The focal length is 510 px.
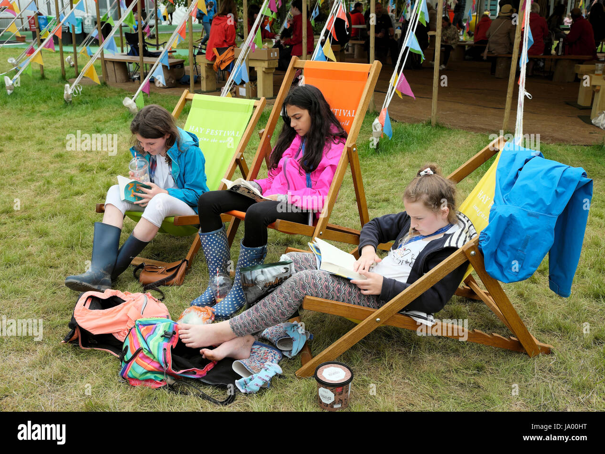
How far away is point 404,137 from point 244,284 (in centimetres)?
393

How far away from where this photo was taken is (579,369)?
2506mm

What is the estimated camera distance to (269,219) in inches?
117

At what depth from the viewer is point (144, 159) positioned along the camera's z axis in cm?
347

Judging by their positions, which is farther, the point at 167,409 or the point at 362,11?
the point at 362,11

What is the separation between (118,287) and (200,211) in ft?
2.45

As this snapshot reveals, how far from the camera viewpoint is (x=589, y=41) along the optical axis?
9971mm

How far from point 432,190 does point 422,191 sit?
0.16 feet

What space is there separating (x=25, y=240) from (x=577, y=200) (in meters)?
3.63

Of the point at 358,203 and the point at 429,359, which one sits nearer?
the point at 429,359

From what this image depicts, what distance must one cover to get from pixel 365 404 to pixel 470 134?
4.41 metres

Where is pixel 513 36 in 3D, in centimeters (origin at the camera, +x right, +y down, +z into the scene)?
(387, -350, 946)

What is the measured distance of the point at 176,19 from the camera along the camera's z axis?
83.6 ft

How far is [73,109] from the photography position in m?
7.60

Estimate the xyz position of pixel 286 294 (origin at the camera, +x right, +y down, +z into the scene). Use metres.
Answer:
(-0.07, 0.31, 2.36)

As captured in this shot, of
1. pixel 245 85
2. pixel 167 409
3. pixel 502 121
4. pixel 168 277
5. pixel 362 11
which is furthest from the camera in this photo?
pixel 362 11

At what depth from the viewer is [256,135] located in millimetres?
6386

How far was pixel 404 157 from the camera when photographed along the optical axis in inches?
216

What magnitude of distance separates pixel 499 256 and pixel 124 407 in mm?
1763

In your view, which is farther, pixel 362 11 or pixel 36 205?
pixel 362 11

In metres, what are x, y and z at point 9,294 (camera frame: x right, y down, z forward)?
(-1.80, 0.42, 3.16)

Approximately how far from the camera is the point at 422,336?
2.82 m

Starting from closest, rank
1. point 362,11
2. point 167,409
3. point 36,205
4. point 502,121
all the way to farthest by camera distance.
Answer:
point 167,409
point 36,205
point 502,121
point 362,11
